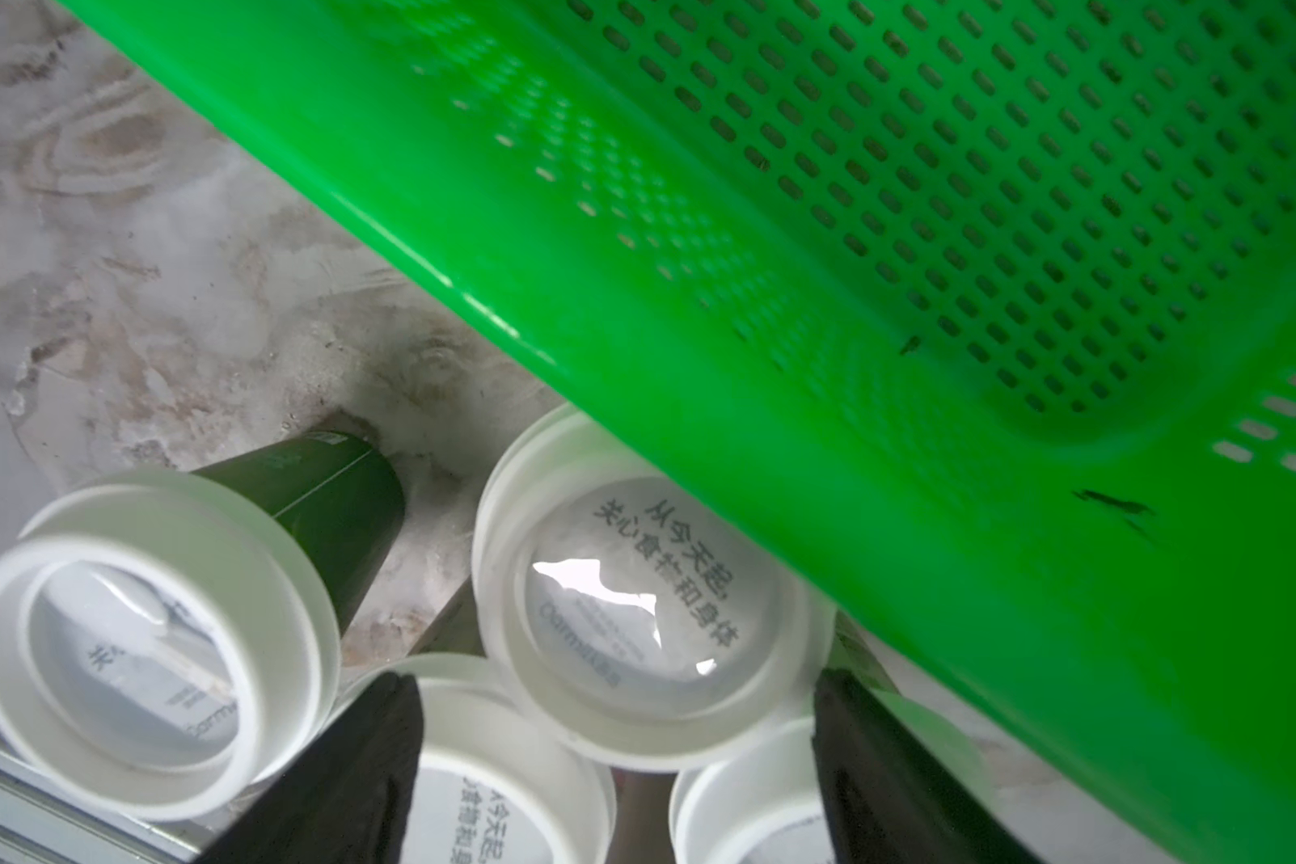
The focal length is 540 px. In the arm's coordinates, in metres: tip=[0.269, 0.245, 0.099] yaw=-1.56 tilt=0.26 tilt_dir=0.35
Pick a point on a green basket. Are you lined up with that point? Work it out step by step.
Green basket: pixel (927, 204)
Going straight down, the gripper lands at: (627, 641)
Error right in the picture ≈ 0.075 m
Error up in the picture ≈ 0.084 m
Picture right, in the arm's axes = (cos(yaw), sin(yaw)) = (cos(-1.56), sin(-1.56)) = (0.011, -1.000)
Picture up, in the arm's axes = (-sin(yaw), cos(yaw)) = (1.000, 0.011)
Move = error right × picture right + error up × picture up = 0.075 × (0.011, -1.000) + 0.084 × (1.000, 0.011) = (0.085, -0.074) m
Target = tip + move = (0.269, 0.245) + (0.085, -0.074) = (0.354, 0.171) m
Distance to move = √(0.085² + (-0.074)²) = 0.113 m
Lined up (within 0.02 m)? 0.113 ≥ 0.02, so no
